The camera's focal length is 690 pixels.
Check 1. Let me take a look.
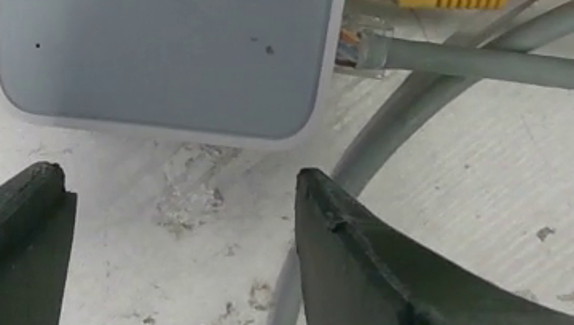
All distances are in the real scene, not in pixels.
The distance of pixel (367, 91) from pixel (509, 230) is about 56 mm.
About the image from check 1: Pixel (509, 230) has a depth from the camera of 190 mm.
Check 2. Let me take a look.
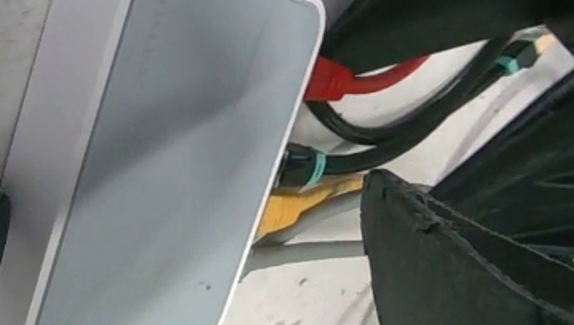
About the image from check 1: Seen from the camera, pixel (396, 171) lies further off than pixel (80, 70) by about 45 mm.
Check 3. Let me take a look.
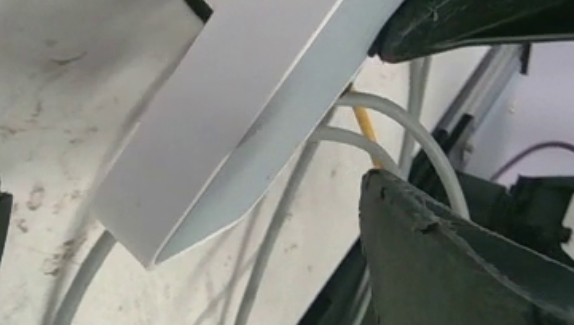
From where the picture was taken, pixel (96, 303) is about 285 mm away.
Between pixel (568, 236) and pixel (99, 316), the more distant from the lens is pixel (568, 236).
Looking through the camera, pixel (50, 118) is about 228 mm away.
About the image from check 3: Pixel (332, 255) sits 520 mm from the camera.
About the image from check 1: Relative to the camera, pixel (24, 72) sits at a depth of 133 mm.
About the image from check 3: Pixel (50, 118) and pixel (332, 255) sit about 324 mm from each other.
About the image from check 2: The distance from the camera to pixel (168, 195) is 159 mm.
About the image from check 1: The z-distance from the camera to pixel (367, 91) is 169 mm.
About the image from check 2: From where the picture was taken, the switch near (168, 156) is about 154 mm away.
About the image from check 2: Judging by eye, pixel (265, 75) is 165 mm from the camera.
